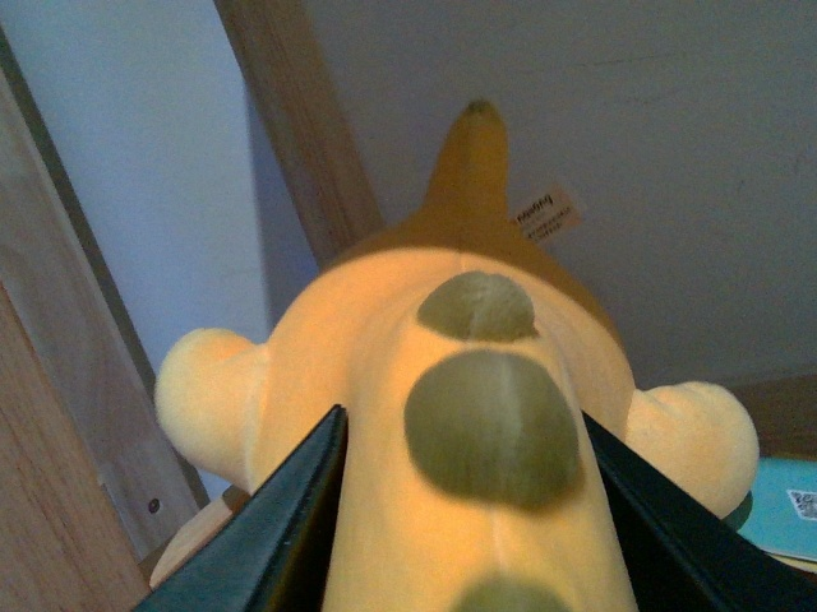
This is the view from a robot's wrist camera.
### Camera distance of the plush animal?
a) 11.8 cm
b) 7.5 cm
b)

### For alignment with the plush animal, how should the TCP move sideways and vertically in the tool frame?
a) 0.0 cm right; 2.7 cm up
b) 0.0 cm right; 2.7 cm down
a)

